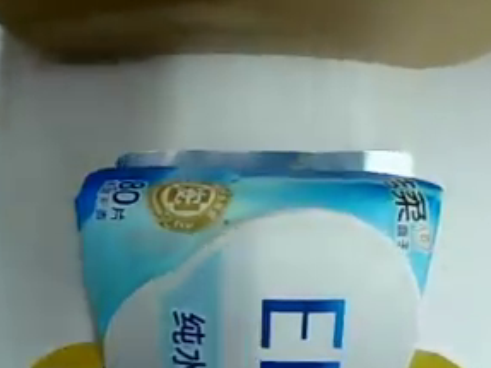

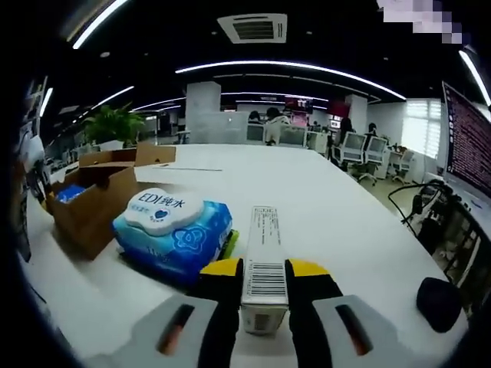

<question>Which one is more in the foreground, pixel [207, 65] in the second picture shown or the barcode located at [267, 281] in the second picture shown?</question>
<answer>the barcode located at [267, 281] in the second picture shown</answer>
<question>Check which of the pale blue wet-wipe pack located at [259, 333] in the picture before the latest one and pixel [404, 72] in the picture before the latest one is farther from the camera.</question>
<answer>pixel [404, 72] in the picture before the latest one</answer>
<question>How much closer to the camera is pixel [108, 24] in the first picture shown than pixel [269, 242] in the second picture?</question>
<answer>2.5 centimeters</answer>
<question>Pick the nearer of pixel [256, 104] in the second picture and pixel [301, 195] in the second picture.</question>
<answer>pixel [301, 195] in the second picture</answer>
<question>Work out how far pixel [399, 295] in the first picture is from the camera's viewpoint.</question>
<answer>about 7.0 centimeters</answer>
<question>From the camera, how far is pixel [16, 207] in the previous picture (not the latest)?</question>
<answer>about 13.2 centimeters</answer>
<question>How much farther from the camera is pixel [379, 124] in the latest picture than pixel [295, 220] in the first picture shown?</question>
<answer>371.3 centimeters</answer>
